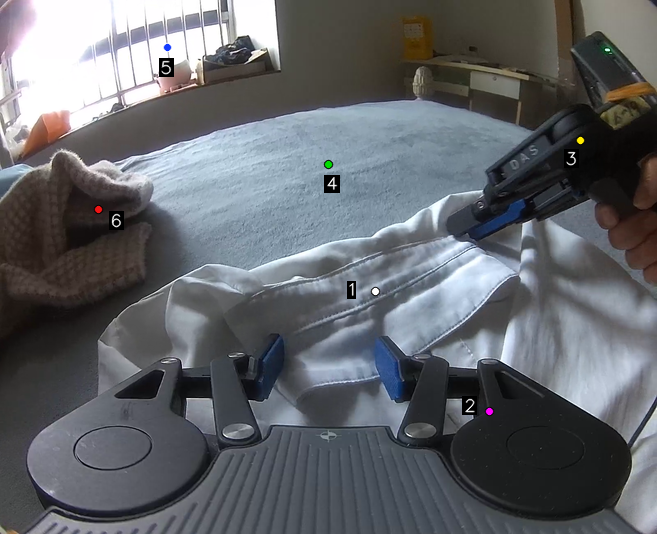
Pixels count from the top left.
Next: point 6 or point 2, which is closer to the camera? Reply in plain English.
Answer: Closer: point 2
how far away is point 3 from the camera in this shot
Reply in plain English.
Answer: It's 0.125 m away.
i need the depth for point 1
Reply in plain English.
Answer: Maybe 0.177 m.
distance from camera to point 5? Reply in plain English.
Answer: 1.359 m.
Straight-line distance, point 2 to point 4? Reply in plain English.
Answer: Approximately 0.399 m.
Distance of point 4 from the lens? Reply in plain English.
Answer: Its depth is about 0.415 m.
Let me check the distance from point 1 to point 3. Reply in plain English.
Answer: I get 0.160 m.
